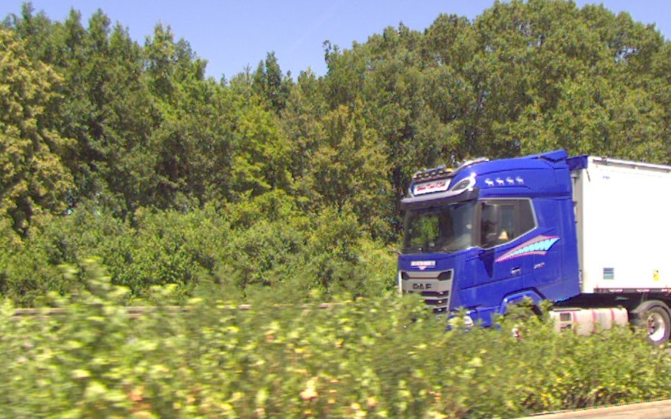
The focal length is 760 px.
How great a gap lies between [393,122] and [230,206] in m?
15.5

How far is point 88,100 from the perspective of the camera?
40.5m

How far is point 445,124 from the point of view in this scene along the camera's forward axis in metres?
59.0

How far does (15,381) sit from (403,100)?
163ft

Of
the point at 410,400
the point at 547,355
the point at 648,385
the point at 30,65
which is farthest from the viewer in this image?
the point at 30,65

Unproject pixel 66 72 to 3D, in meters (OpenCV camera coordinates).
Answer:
(-13.93, -6.80, 39.83)

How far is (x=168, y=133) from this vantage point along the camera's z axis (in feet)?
132

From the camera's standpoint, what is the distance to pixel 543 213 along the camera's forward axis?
16.4m

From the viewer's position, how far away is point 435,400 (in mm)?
3445

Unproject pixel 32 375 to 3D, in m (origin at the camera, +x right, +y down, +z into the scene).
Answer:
(-1.37, 0.73, 3.41)

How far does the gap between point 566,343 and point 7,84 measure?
36589 mm

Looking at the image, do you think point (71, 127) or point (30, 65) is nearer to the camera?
point (30, 65)

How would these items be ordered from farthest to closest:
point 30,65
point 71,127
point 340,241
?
point 71,127 → point 30,65 → point 340,241

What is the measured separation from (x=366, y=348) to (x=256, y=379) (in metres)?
0.55

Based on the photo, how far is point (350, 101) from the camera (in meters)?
49.3

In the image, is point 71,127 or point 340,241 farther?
point 71,127

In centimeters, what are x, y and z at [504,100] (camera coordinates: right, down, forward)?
(1255, -777, 5642)

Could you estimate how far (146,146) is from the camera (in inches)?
1519

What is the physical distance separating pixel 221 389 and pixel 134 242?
22.7 meters

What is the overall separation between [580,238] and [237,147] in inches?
1270

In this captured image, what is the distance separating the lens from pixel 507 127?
53.8 metres

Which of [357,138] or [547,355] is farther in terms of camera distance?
[357,138]

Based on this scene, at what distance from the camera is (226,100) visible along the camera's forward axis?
137 feet
